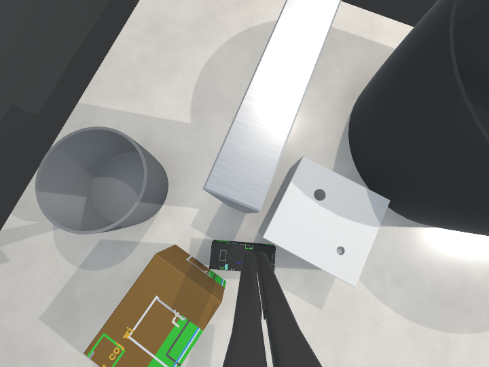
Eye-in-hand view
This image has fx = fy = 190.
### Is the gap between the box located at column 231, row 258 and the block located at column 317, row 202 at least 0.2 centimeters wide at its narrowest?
Yes.

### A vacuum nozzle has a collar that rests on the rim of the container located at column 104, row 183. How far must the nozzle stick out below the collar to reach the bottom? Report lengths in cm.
6.1

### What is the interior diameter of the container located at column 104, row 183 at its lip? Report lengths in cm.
9.9

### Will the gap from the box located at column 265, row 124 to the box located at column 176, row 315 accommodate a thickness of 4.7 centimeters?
Yes.

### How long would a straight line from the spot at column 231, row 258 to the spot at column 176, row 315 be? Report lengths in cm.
7.4

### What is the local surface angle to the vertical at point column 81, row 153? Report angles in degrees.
3

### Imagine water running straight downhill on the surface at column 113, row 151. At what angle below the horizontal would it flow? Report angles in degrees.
84

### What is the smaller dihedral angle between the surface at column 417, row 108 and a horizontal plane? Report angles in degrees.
89

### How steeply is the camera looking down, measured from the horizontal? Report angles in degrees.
81

